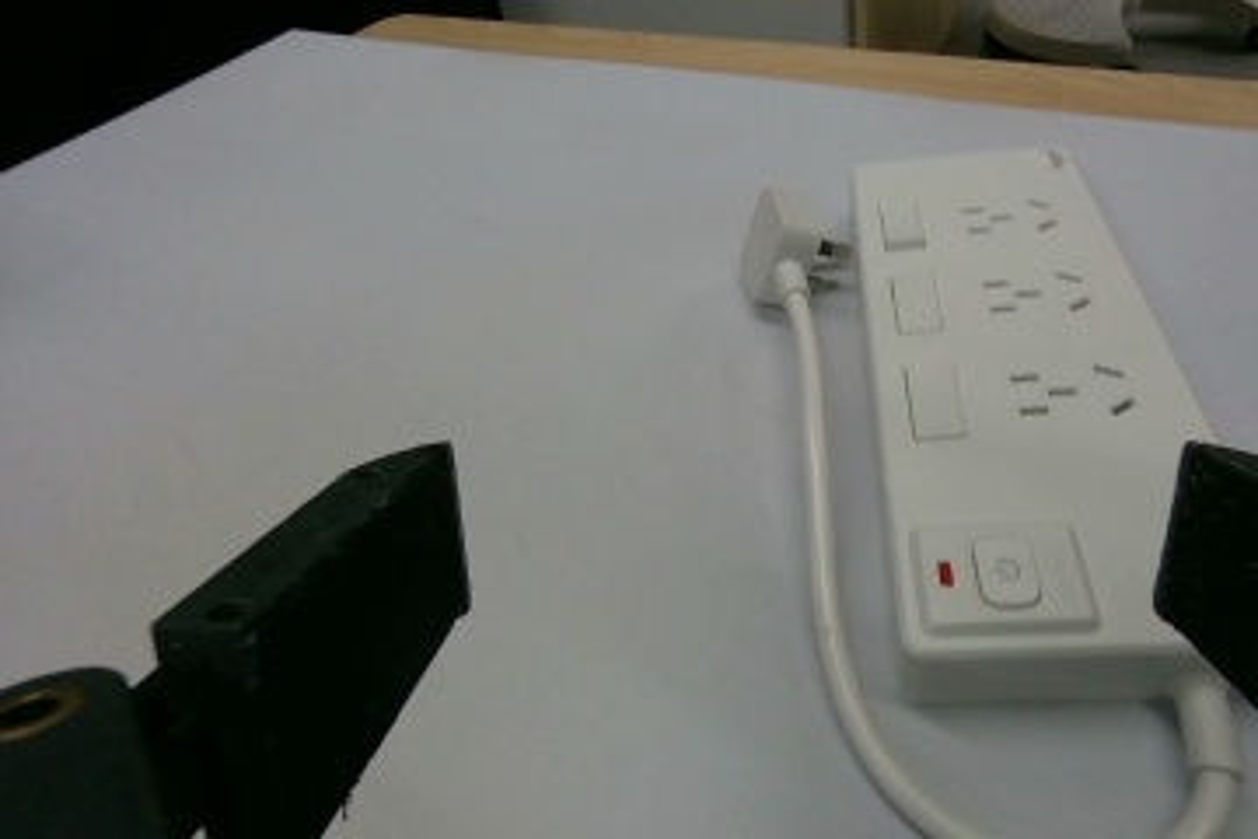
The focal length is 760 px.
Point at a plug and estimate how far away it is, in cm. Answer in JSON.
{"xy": [784, 235], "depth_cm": 26.7}
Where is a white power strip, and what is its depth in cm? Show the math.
Pixel: (1036, 410)
Endpoints: (881, 444), (1201, 411)
Apparent size = √((1201 - 881)² + (444 - 411)²) = 322 px
Real size ≈ 8.6 cm
Depth = focal length · real size / apparent size = 760 · 8.6 / 322 = 20.3 cm
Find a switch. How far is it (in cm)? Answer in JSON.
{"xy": [903, 232], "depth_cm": 27.1}
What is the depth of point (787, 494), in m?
0.231
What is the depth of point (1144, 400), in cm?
20.7
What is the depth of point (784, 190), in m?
0.284
